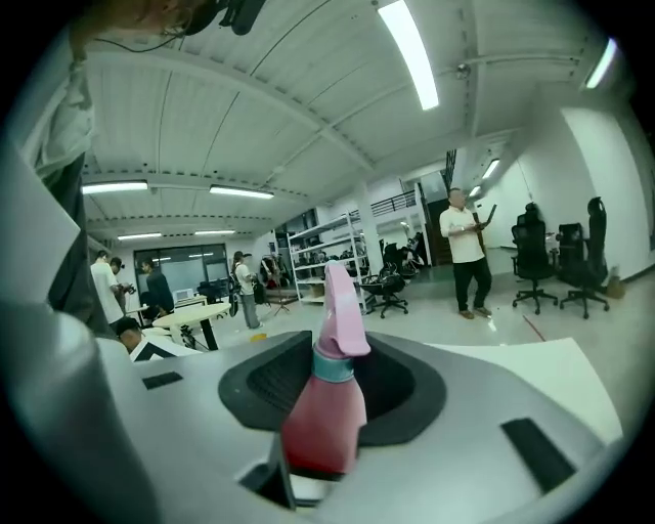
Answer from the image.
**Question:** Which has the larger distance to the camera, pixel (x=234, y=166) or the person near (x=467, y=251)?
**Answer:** Pixel (x=234, y=166) is further away.

